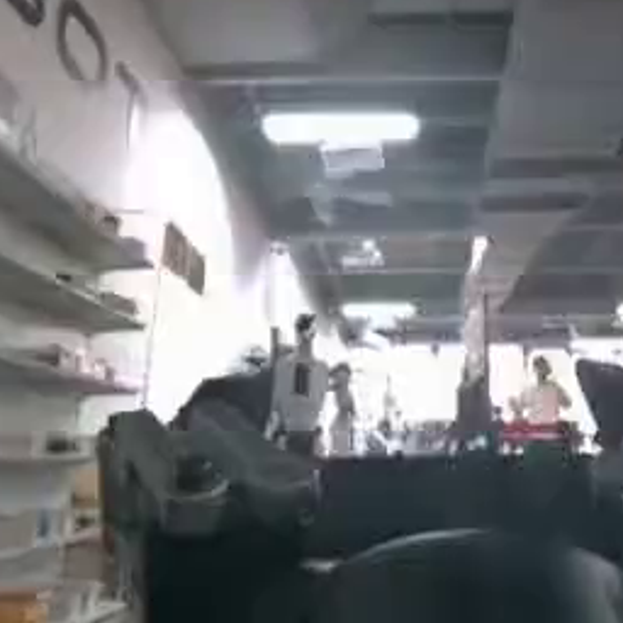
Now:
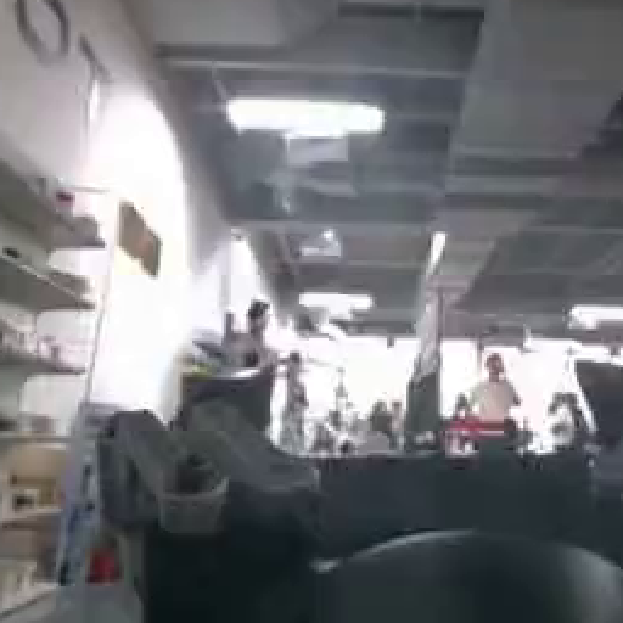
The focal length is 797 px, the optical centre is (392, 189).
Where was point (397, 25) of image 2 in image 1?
[428, 32]
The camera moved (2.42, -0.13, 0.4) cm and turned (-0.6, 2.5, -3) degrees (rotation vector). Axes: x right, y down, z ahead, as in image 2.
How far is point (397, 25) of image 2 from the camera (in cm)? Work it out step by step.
In image 1: (428, 32)
Lens distortion: small
Corrected for the turn = (428, 32) rotated by (0.6, -2.5, 3) degrees = (402, 25)
Disparity in x = 402 - 397 = 5 px, too small to triangulate
Estimated depth ~ 481.2 cm
